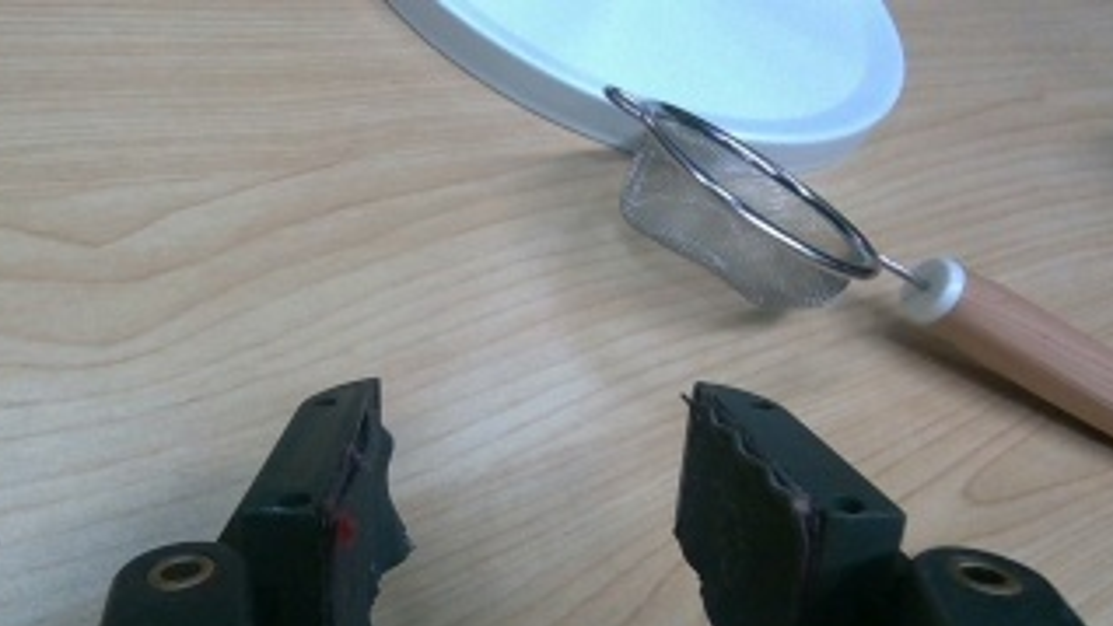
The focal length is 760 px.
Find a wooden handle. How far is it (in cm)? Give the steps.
Pixel: (992, 323)
Opposite edges: (1047, 397), (1083, 333)
Apparent size = √((1083 - 1047)² + (397 - 333)²) = 73 px
Real size ≈ 1.8 cm
Distance from the camera = focal length × real size / apparent size = 760 × 1.8 / 73 = 18.7 cm
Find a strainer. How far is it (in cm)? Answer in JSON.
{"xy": [715, 201], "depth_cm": 16.8}
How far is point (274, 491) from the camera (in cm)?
7.7
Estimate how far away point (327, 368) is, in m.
0.155
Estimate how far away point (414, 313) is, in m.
0.169
